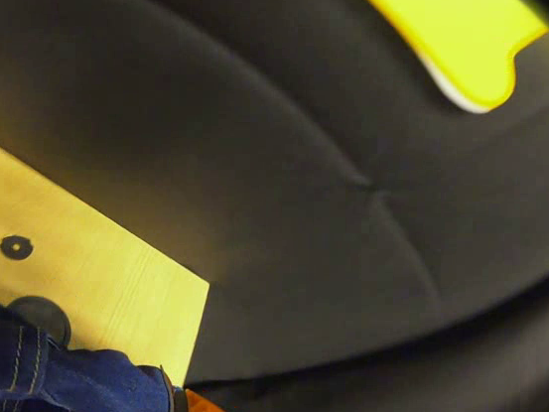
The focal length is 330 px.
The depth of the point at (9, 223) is 0.185 m.
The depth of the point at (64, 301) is 0.185 m.
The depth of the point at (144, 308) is 0.239 m.
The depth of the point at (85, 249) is 0.231 m.
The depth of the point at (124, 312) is 0.221 m.
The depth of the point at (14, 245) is 0.179 m.
